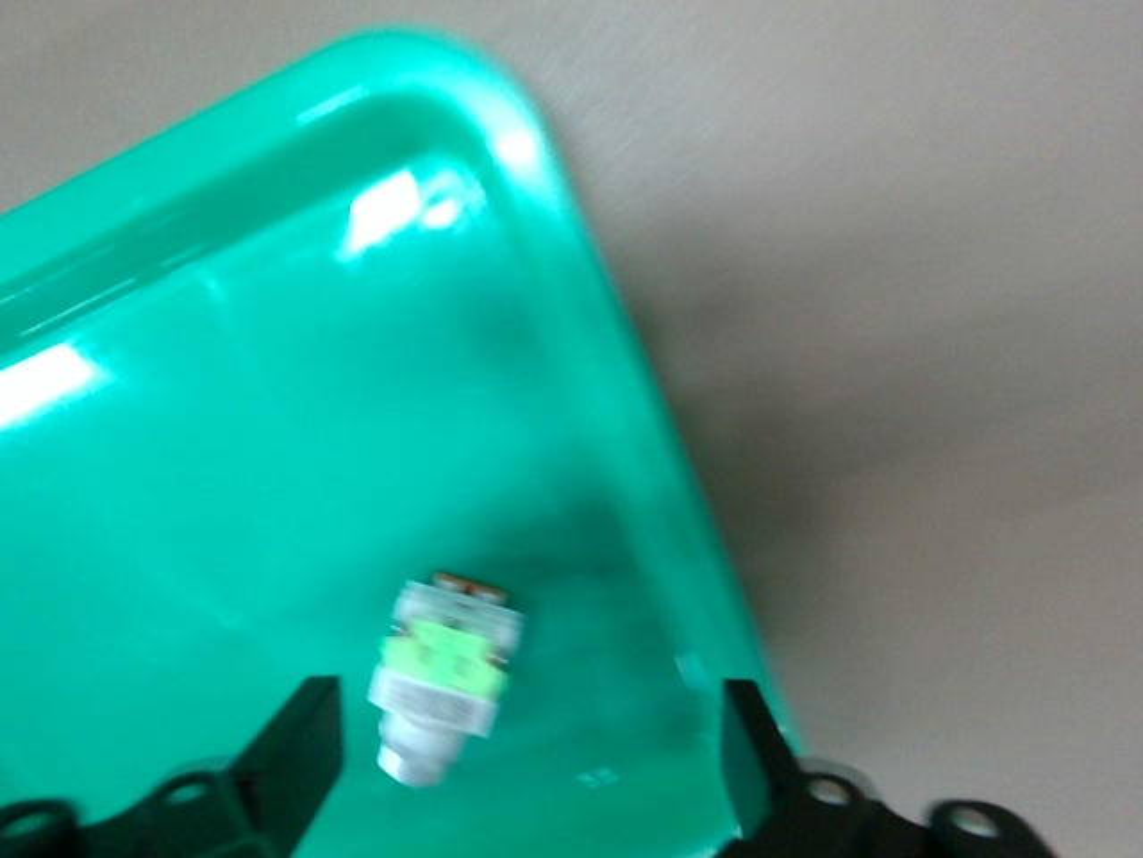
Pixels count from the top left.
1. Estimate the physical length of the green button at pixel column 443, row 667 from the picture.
2.7 in
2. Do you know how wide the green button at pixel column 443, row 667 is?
1.5 in
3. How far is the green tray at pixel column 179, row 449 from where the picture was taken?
8.9 in
